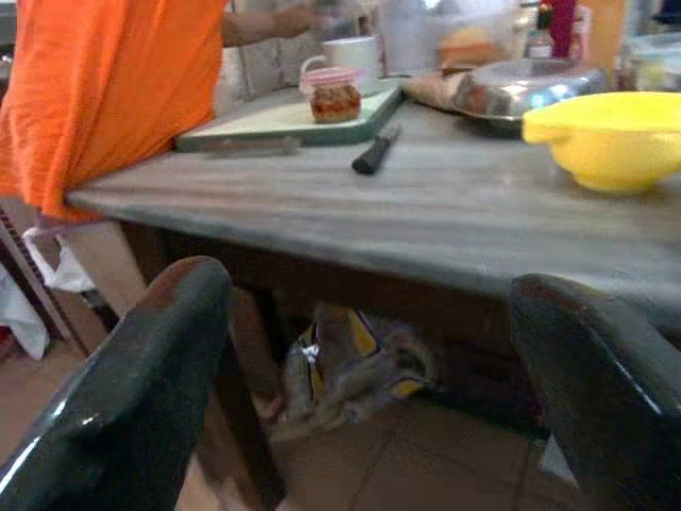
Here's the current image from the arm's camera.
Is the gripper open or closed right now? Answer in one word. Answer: Open
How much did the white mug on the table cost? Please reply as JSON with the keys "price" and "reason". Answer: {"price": null, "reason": "The photo can't show what the mug cost."}
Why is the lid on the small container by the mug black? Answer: The lid on that small container is actually pink, not black.
How far back from the lens is the orange shirt at pixel column 116, row 96, in meters? Format: JSON Answer: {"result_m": 0.548}
Checking: how far is the jar at pixel column 334, row 96 from my camera right now, in meters? Format: JSON Answer: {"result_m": 0.522}
Which is further off, the black-handled knife at pixel column 376, row 150 or the spot at pixel column 168, row 152? Format: JSON Answer: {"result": "spot at pixel column 168, row 152"}
How far back from the lens is the spot at pixel column 221, row 456, in meters? Format: JSON Answer: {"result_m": 0.793}
